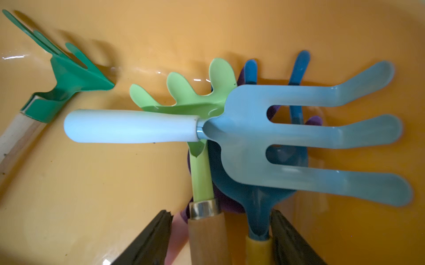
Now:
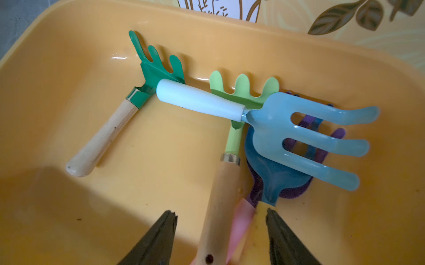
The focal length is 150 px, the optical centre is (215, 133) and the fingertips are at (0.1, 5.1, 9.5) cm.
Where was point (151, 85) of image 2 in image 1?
[65, 87]
